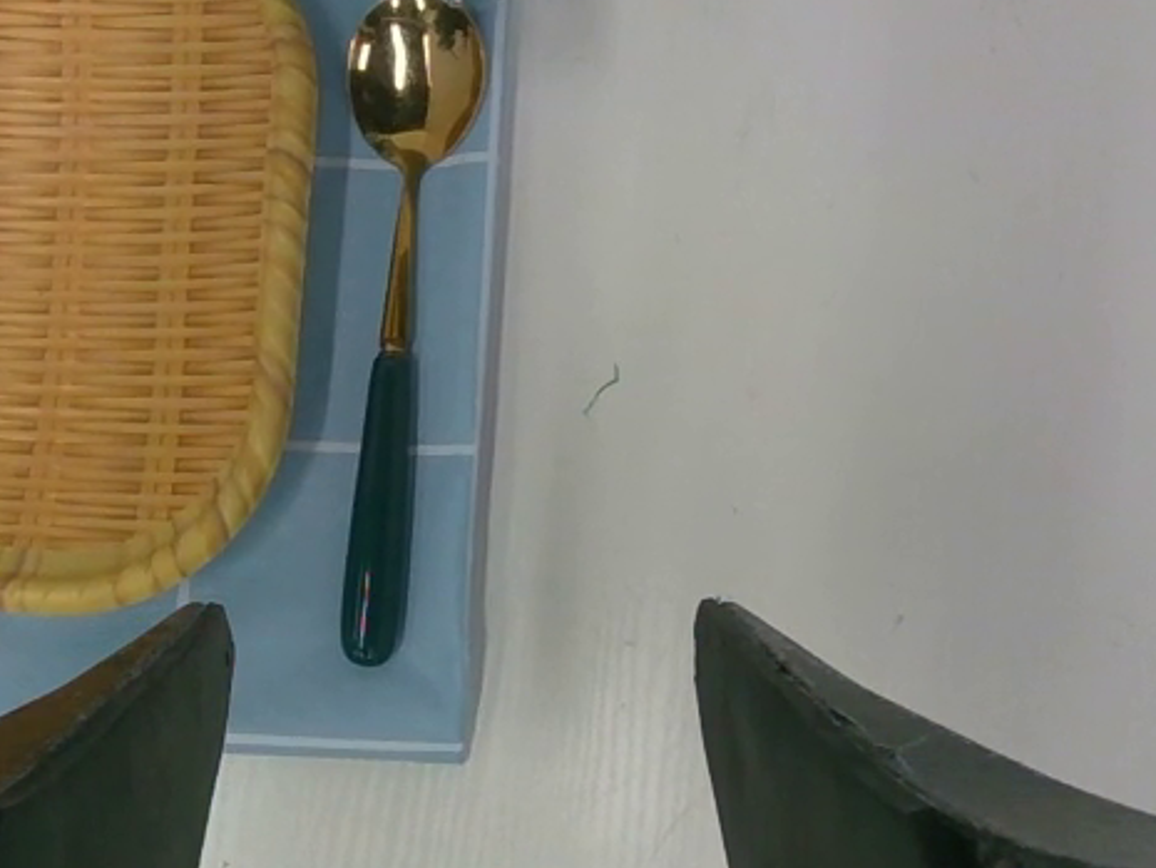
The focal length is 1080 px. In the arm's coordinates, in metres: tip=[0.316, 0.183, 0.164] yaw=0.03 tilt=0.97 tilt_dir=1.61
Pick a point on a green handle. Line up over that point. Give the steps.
Green handle: pixel (384, 503)
Spot straight below the gripper: (466, 605)
Offset right in the image ≈ -0.022 m
Offset up in the image ≈ 0.028 m
Image right, in the arm's axes = (cos(yaw), sin(yaw)) = (cos(0.03), sin(0.03)) = (1.000, 0.030)
Image up, in the arm's axes = (-sin(yaw), cos(yaw)) = (-0.030, 1.000)
Move = offset right · image right + offset up · image up = -0.022 · (1.000, 0.030) + 0.028 · (-0.030, 1.000) = (-0.023, 0.027) m
Goal = tip + move = (0.316, 0.183) + (-0.023, 0.027) = (0.293, 0.210) m
Distance to move = √((-0.023)² + 0.027²) = 0.035 m
Already lined up (within 0.02 m)? 0.035 ≥ 0.02, so no
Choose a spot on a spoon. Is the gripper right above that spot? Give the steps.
Spoon: pixel (418, 63)
Spot straight below the gripper: (466, 605)
Offset right in the image ≈ -0.013 m
Offset up in the image ≈ 0.143 m
Image right, in the arm's axes = (cos(yaw), sin(yaw)) = (cos(0.03), sin(0.03)) = (1.000, 0.030)
Image up, in the arm's axes = (-sin(yaw), cos(yaw)) = (-0.030, 1.000)
Move = offset right · image right + offset up · image up = -0.013 · (1.000, 0.030) + 0.143 · (-0.030, 1.000) = (-0.017, 0.143) m
Goal = tip + move = (0.316, 0.183) + (-0.017, 0.143) = (0.299, 0.326) m
Distance to move = √((-0.017)² + 0.143²) = 0.144 m
Lined up (within 0.02 m)? 0.144 ≥ 0.02, so no
